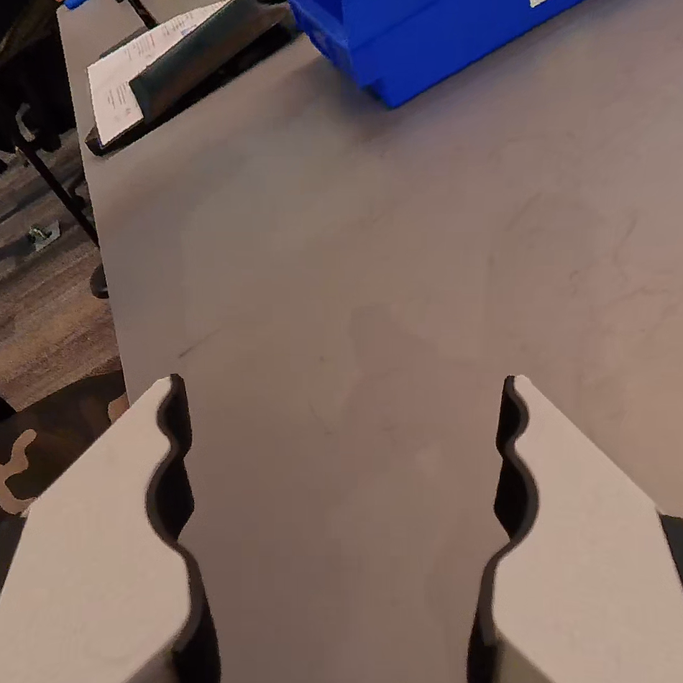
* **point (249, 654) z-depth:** 20.8 cm
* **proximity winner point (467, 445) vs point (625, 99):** Point (467, 445)
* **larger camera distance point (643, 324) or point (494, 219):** Point (494, 219)
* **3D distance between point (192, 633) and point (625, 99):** 38.5 cm
